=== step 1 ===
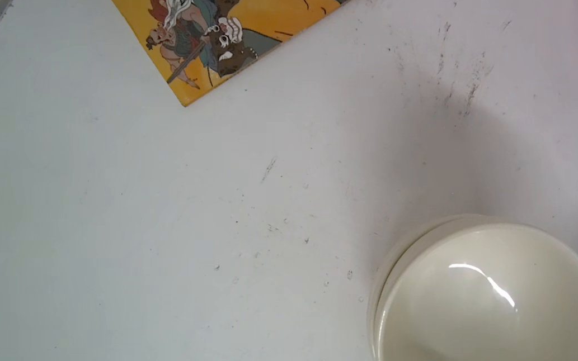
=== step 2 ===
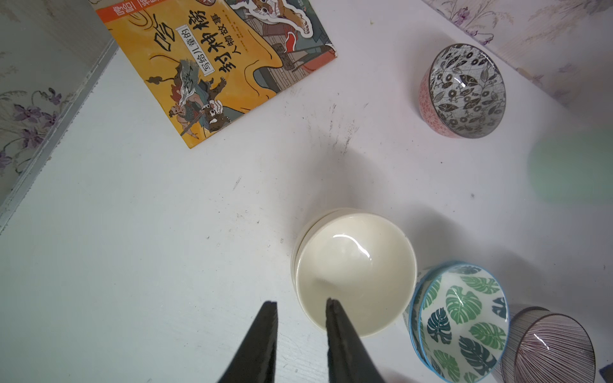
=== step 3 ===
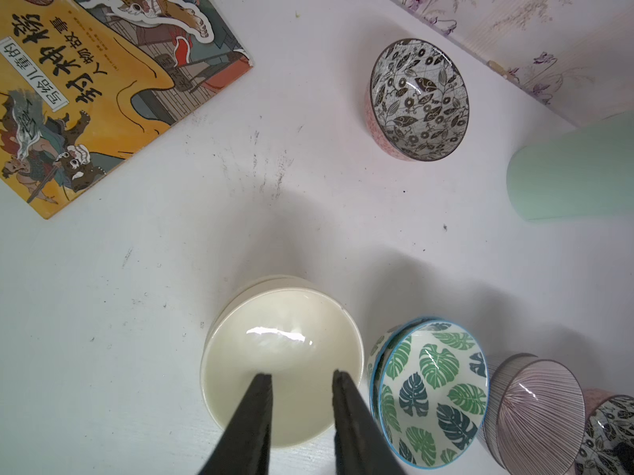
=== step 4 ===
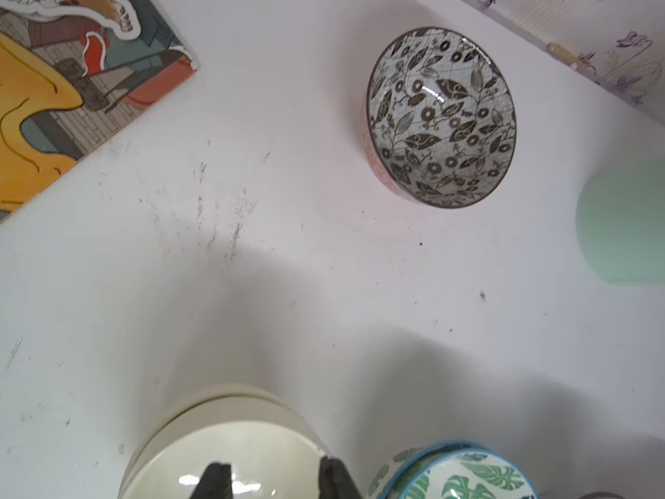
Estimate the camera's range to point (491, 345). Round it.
14 in
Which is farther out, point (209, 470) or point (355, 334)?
point (355, 334)
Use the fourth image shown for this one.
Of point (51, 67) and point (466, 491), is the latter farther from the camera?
yes
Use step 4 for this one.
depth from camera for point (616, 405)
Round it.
16 in
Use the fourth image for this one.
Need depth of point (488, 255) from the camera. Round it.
14 in
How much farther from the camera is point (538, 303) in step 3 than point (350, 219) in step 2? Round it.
7 in
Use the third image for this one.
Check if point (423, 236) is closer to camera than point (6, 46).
no
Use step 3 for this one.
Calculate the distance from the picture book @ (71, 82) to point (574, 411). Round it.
22 in
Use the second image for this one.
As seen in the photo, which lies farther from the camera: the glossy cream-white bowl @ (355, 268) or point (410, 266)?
the glossy cream-white bowl @ (355, 268)
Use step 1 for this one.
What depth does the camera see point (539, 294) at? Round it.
7 in
